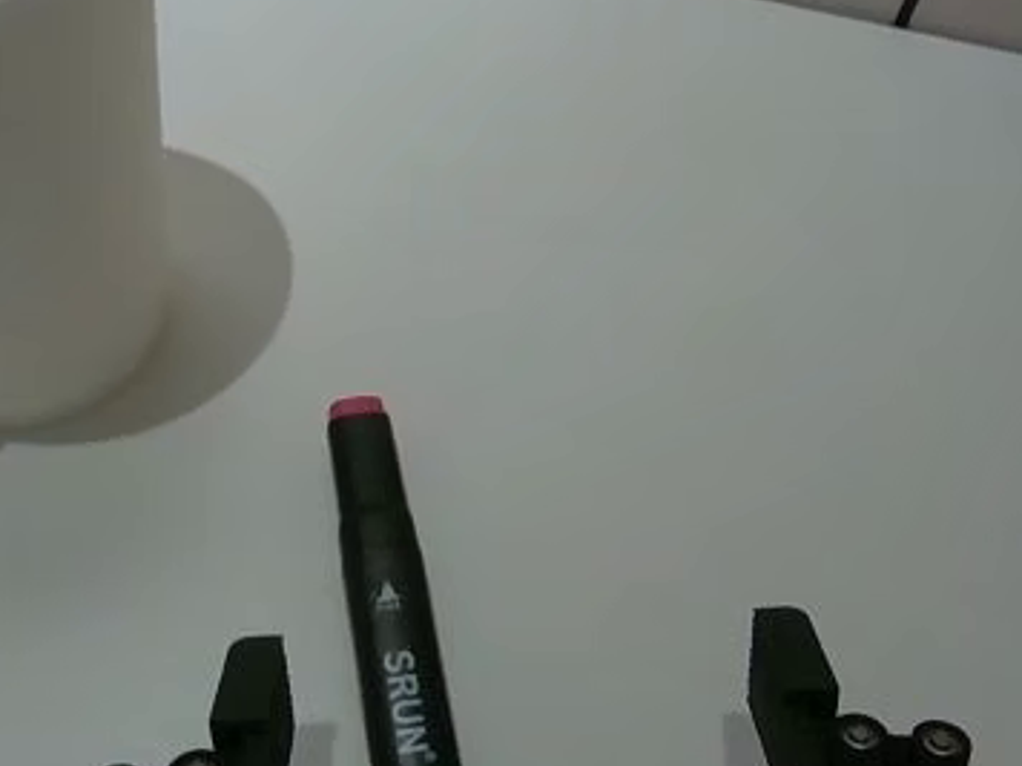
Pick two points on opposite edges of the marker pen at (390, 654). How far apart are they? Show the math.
Physical size ≈ 1.5 cm
Edges: (356, 660), (439, 648)
Size in pixels = √((439 − 356)² + (660 − 648)²) = 84 px
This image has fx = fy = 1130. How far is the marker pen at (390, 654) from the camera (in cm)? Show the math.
Depth = focal length × physical size ÷ size in pixels = 1130 × 1.5 ÷ 84 = 20.2 cm
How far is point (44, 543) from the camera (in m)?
0.233
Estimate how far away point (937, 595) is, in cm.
23.9
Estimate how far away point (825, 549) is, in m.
0.244
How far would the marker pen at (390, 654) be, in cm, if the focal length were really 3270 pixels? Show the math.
Depth = focal length × physical size ÷ size in pixels = 3270 × 1.5 ÷ 84 = 58.4 cm
